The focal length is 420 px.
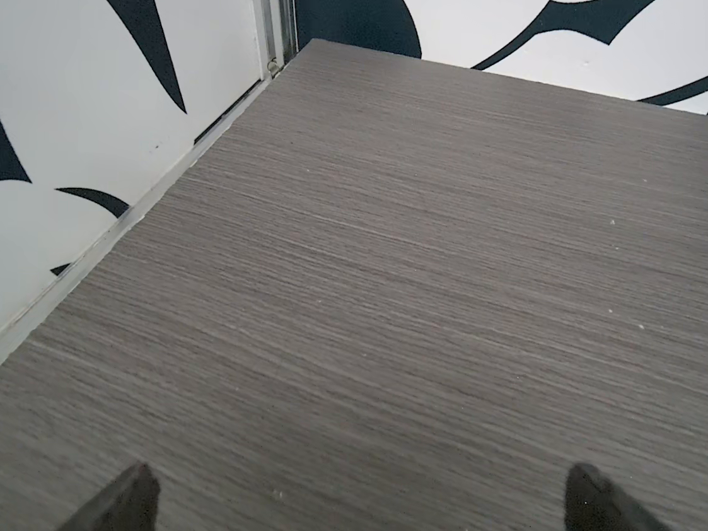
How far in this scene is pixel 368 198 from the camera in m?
0.281

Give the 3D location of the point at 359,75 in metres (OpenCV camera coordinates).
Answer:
(0.005, -0.165, 0.386)

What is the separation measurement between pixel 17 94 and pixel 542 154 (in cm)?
35.0

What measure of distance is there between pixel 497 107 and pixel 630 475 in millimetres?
275

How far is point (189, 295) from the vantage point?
228 millimetres

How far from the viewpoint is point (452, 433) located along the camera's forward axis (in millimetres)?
183

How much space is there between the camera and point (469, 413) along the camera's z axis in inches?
7.43

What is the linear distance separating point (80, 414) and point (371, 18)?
41.2 cm

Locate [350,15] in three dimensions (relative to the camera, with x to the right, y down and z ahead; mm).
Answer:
(-4, -248, 438)

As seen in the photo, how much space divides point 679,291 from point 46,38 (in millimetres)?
398

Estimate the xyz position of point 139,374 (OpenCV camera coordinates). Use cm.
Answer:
(-10.0, 4.7, 19.9)

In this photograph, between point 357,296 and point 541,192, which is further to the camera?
point 541,192

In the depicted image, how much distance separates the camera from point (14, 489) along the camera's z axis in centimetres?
16.7

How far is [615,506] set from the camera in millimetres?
80

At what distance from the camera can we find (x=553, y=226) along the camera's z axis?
267 millimetres

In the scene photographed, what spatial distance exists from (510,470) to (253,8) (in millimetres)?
457

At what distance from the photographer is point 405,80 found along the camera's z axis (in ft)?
1.259

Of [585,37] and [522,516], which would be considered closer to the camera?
[522,516]

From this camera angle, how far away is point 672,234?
0.264m

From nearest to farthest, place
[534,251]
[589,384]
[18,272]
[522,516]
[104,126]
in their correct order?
[522,516]
[589,384]
[534,251]
[18,272]
[104,126]

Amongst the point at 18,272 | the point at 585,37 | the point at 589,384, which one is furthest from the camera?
the point at 585,37

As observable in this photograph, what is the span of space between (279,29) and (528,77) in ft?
0.883

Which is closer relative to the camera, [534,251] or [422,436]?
[422,436]
